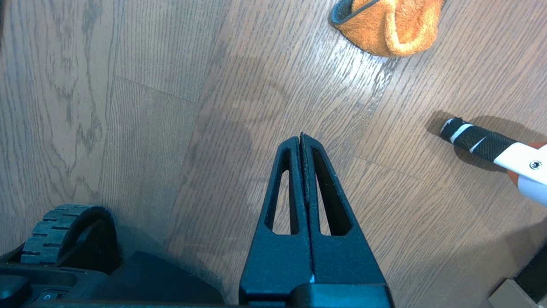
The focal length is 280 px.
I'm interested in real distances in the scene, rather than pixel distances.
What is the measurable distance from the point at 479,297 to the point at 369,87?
0.47 meters

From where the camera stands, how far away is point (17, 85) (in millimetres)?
429

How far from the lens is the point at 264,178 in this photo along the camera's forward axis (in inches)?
18.07

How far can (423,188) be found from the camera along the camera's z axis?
452 millimetres

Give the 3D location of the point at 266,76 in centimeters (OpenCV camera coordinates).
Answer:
(-1.0, -11.0, 40.4)

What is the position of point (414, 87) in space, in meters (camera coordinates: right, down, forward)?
(0.201, -0.094, 0.399)

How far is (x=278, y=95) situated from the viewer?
16.22 inches

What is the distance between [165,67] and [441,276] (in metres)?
0.60

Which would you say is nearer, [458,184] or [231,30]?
[231,30]

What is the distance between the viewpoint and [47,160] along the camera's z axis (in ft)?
1.54

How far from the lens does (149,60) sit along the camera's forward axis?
406 mm

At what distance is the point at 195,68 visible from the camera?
407 millimetres

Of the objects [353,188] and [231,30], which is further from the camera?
[353,188]

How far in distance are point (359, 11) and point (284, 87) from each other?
135mm

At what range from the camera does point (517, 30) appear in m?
0.37

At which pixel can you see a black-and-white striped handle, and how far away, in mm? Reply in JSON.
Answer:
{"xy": [471, 139], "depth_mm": 345}

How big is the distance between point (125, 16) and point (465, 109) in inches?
19.70

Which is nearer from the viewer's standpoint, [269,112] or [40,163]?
[269,112]
